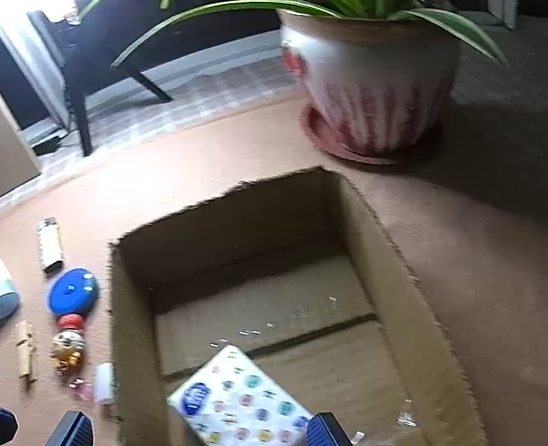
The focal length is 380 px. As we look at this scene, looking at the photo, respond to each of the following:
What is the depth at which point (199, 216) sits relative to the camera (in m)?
0.27

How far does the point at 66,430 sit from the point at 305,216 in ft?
0.75

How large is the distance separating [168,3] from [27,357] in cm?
36.2

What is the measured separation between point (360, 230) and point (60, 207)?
34.1 cm

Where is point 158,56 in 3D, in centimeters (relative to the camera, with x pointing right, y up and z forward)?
(-17.4, 28.5, 57.9)

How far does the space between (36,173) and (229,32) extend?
38.0 centimetres

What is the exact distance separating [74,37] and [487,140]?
496 millimetres

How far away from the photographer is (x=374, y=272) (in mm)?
242

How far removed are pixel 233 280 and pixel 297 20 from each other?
21.2cm

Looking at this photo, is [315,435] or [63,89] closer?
[315,435]

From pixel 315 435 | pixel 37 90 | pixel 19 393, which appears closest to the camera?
pixel 315 435

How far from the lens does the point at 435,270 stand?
272 mm

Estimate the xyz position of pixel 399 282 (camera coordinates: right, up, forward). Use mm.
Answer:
(72, -30, 210)

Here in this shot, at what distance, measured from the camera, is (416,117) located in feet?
1.01

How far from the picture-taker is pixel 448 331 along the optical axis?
238 millimetres

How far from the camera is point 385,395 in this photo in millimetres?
211

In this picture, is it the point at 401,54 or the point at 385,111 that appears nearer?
the point at 401,54

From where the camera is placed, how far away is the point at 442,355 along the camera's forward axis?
0.565 ft

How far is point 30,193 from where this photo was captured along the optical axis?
1.481 feet

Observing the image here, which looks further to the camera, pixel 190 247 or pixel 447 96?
pixel 447 96

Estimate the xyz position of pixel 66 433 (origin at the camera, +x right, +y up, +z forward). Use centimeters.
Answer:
(-5.4, -5.4, 7.9)

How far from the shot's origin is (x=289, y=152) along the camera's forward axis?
0.39 meters

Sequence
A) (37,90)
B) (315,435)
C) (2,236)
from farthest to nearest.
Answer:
(37,90)
(2,236)
(315,435)
